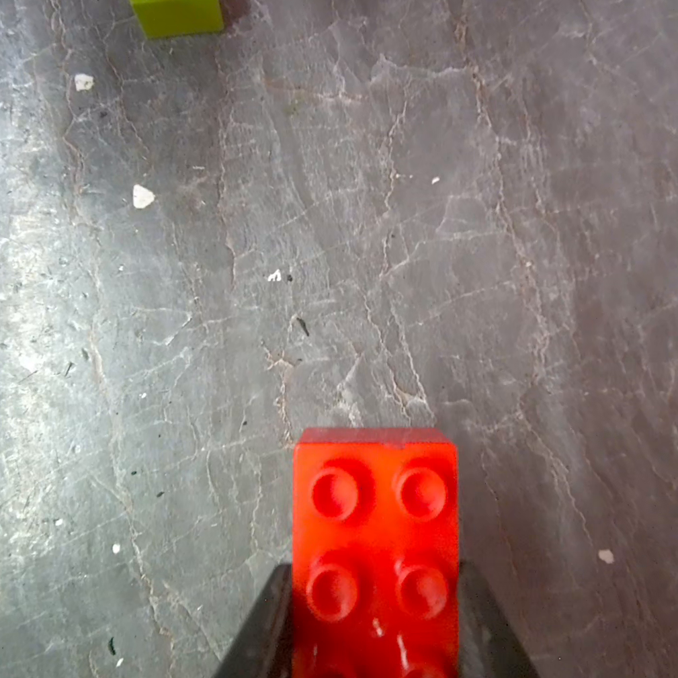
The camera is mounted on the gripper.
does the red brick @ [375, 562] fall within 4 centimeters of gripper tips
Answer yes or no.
Yes.
